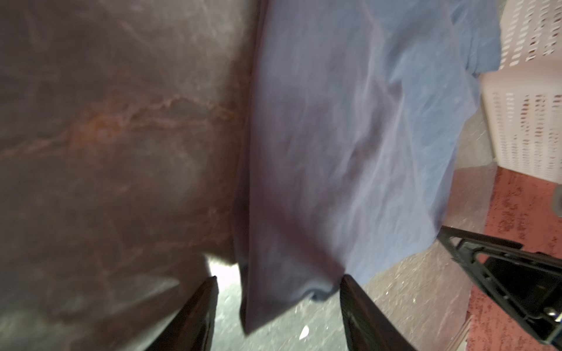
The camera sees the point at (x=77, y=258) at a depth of 7.0cm.
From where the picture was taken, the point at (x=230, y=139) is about 9.5cm away.
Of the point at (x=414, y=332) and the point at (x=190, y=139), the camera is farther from the point at (x=414, y=332).
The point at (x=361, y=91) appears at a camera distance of 10.5cm.
